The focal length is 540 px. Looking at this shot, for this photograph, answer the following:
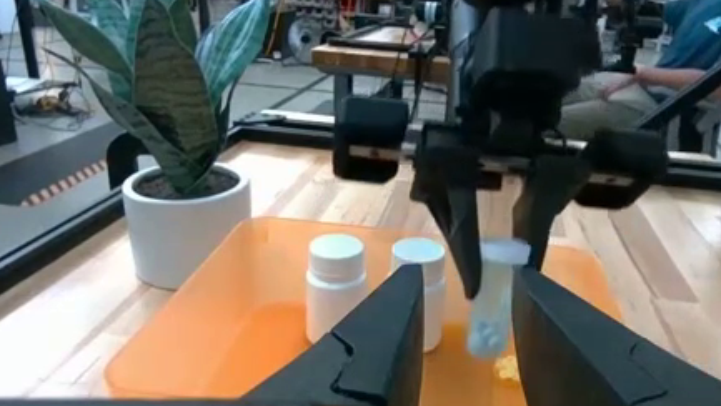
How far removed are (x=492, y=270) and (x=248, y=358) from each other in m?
0.180

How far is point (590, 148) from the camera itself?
0.302 m

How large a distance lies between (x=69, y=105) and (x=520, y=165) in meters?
4.117

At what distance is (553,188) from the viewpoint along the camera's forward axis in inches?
11.07

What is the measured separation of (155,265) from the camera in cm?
43.8

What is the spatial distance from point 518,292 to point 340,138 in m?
0.215

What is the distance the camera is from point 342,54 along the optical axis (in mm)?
1580

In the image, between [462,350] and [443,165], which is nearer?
[443,165]

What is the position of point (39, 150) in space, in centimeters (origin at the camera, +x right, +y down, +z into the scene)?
(-179.1, -29.6, 324.6)

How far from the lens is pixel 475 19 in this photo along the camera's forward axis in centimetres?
31.4

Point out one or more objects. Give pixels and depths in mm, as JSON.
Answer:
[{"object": "white pill bottle", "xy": [495, 295], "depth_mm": 277}]

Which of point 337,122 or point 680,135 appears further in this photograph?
point 680,135

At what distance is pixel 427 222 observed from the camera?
22.42 inches

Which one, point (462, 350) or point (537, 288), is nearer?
point (537, 288)

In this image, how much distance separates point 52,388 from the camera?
0.341m

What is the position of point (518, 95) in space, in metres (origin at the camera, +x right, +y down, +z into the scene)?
(0.086, -0.058, 0.283)

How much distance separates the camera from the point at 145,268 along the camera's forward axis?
1.460 ft

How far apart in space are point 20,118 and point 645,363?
443.1 cm
